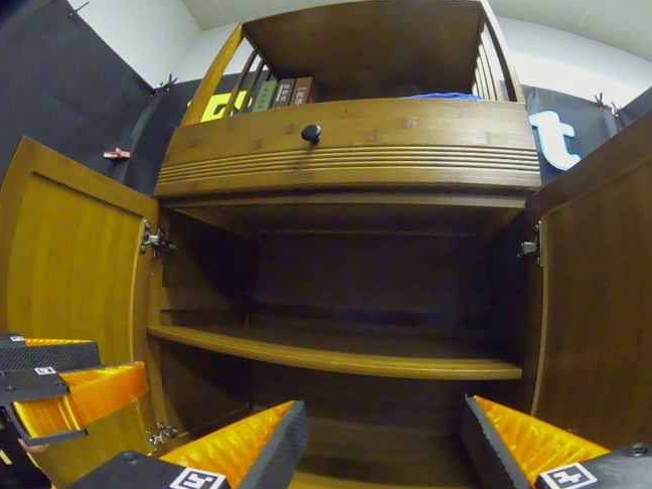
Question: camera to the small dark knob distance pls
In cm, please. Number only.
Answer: 38.8

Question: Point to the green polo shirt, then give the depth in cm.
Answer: Not in the image.

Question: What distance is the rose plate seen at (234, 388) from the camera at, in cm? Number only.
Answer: Rose plate not visible.

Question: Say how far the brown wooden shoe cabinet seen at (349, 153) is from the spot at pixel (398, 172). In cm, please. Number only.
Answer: 7.0

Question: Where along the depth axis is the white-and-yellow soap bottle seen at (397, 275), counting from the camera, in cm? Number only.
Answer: Not found.

